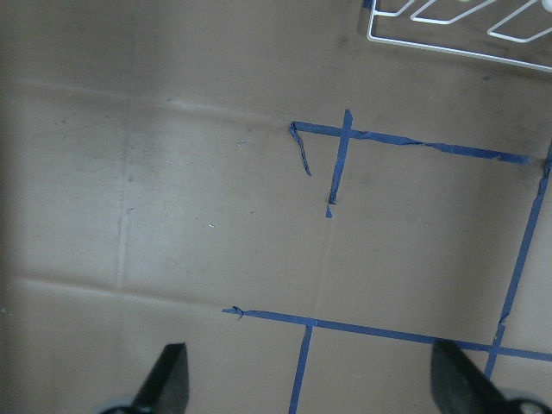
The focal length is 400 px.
From the viewpoint of this photo, the point at (271, 310) is 50.6 centimetres away.
From the viewpoint of this photo, the point at (385, 139) is 46.0 centimetres away.
From the viewpoint of this photo, the point at (351, 115) is 45.5 centimetres away.
From the viewpoint of this photo, the point at (268, 34) is 44.0 centimetres away.
From the viewpoint of this photo, the point at (440, 167) is 46.4 centimetres away.
From the viewpoint of this photo, the point at (244, 32) is 44.1 centimetres away.
The camera sees the point at (505, 172) at a depth of 46.3 centimetres.
